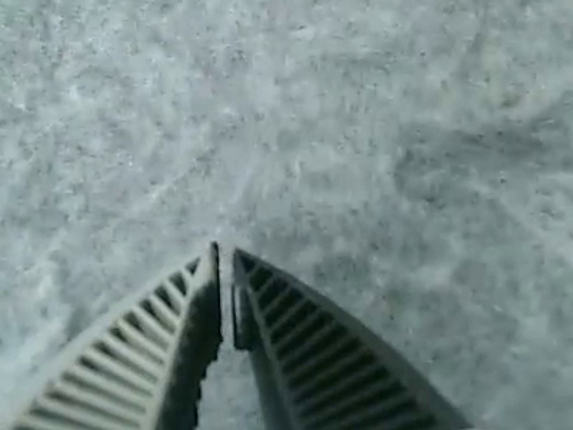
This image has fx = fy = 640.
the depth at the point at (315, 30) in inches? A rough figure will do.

7 in

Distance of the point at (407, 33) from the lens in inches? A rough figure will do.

6 in

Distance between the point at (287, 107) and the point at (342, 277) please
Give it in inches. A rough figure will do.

2 in

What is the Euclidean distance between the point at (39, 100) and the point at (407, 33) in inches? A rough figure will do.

4 in

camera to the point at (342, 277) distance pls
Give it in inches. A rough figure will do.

6 in

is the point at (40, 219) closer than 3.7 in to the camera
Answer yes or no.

No

